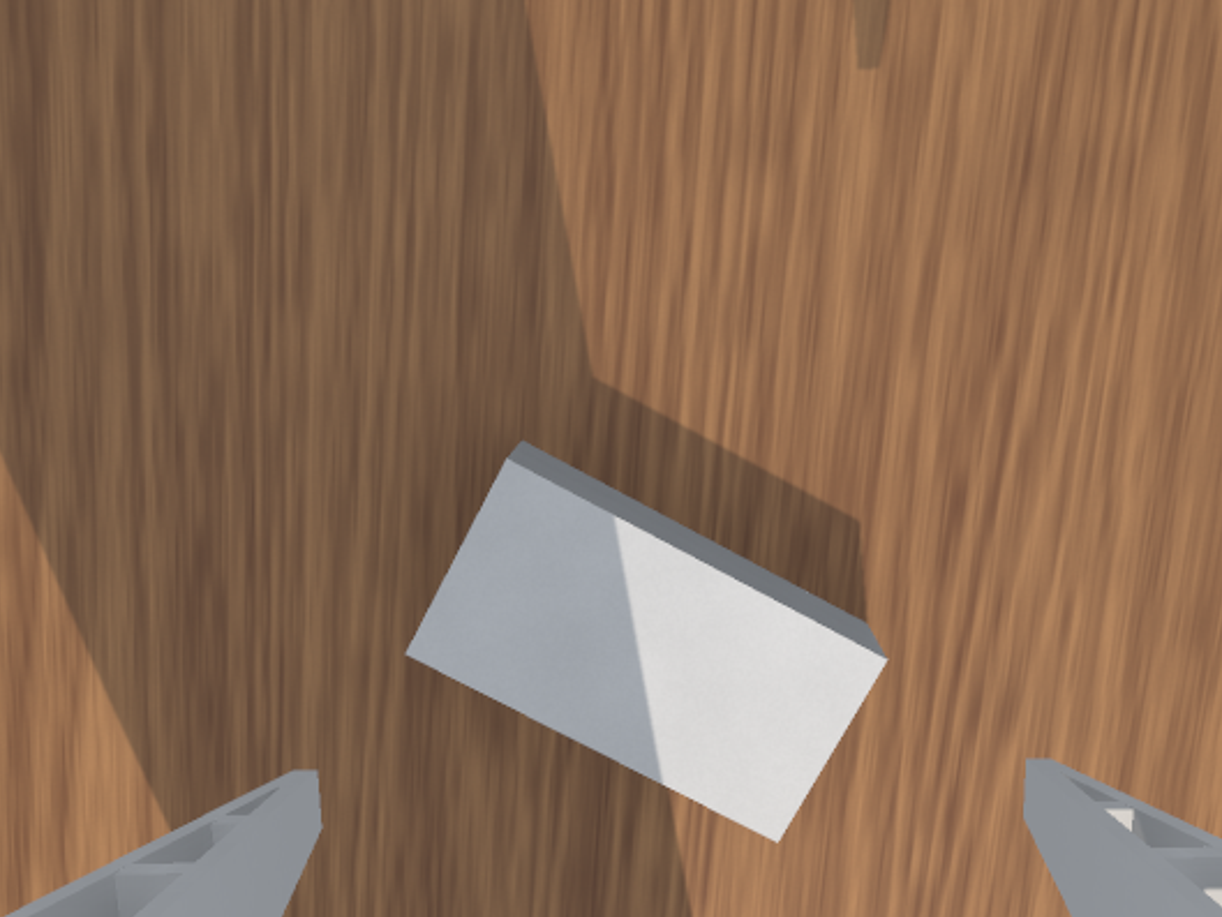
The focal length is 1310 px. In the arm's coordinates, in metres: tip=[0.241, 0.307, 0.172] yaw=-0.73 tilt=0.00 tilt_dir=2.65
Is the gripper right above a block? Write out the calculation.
Block: at (647, 643)
Where the gripper would land: (671, 627)
Error right in the image ~ -0.004 m
Error up in the image ~ -0.003 m
Image right, in the arm's axes = (cos(yaw), sin(yaw)) = (cos(-0.73), sin(-0.73)) = (0.745, -0.667)
Image up, in the arm's axes = (-sin(yaw), cos(yaw)) = (0.667, 0.745)
Move = error right * image right + error up * image up = -0.004 * (0.745, -0.667) + (-0.003) * (0.667, 0.745) = (-0.005, 0.000) m
Target = tip + move = (0.241, 0.307) + (-0.005, 0.000) = (0.236, 0.307) m
Length of the move = sqrt((-0.005)**2 + 0.000**2) = 0.005 m
Lined up (within 0.02 m)? 0.005 < 0.02, so yes
